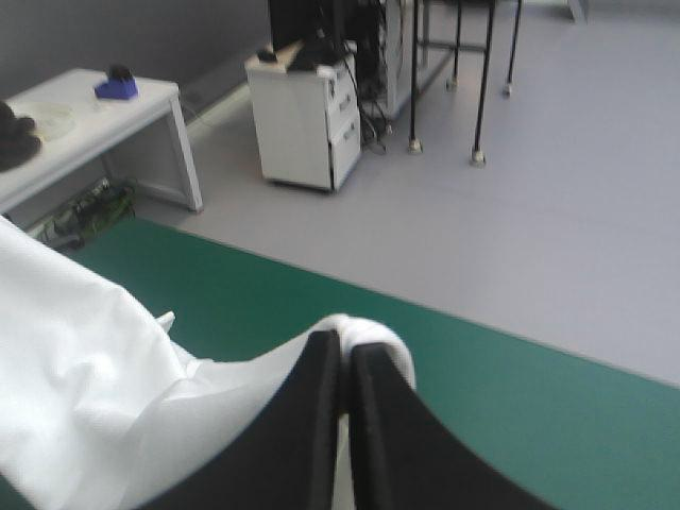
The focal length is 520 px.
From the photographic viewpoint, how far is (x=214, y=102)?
361.6 cm

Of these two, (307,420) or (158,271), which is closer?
(307,420)

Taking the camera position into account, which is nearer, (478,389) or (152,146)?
(478,389)

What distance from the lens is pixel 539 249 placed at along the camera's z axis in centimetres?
229.0

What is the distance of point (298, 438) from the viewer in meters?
0.076

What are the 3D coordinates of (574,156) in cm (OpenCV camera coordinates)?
(127.9, -40.1, 287.4)

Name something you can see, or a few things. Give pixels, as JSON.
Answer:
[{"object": "T-shirt", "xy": [74, 372]}]

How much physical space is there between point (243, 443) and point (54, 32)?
9.188ft

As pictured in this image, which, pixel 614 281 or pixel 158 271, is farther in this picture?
pixel 614 281

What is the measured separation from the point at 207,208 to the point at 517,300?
1546mm

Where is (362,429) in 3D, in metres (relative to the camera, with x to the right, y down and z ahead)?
(0.004, 0.031, 0.082)

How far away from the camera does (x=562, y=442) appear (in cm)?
67.1

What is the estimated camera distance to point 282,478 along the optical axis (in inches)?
2.56

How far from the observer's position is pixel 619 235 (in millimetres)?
2330

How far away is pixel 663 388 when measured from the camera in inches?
28.76

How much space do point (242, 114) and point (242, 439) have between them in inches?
142.91

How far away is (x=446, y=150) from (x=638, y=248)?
1.156m

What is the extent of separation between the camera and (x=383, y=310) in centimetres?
86.8
